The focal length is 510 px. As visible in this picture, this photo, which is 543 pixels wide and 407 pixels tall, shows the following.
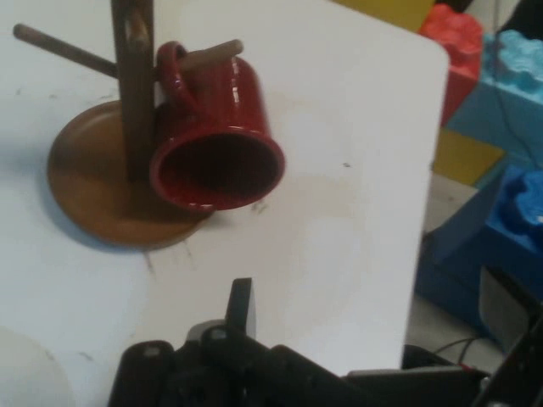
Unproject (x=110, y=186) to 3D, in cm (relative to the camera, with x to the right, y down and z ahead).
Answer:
(-13.4, -1.4, 42.7)

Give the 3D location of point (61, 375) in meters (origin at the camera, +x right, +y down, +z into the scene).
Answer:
(-0.144, 0.119, 0.356)

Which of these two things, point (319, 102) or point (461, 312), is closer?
point (319, 102)

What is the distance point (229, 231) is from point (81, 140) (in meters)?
0.148

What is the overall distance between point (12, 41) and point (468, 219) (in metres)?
0.724

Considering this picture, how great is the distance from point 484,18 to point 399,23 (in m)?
0.349

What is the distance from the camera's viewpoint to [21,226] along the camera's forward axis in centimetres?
40.1

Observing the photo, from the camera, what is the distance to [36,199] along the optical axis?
1.359 ft

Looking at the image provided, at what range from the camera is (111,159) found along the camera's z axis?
17.30 inches

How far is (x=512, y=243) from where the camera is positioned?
0.780 m

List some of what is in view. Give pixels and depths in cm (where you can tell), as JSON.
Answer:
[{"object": "mug tree", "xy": [131, 94], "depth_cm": 34.0}, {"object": "red mug", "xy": [217, 141]}]

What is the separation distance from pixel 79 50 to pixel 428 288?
82.0 cm

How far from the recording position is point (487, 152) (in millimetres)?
1011

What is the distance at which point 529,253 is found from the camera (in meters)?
0.777

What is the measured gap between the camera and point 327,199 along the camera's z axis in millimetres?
474

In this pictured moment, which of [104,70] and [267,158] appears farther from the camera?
[267,158]

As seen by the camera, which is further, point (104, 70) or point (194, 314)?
point (194, 314)

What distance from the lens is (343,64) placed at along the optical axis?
56.1 cm
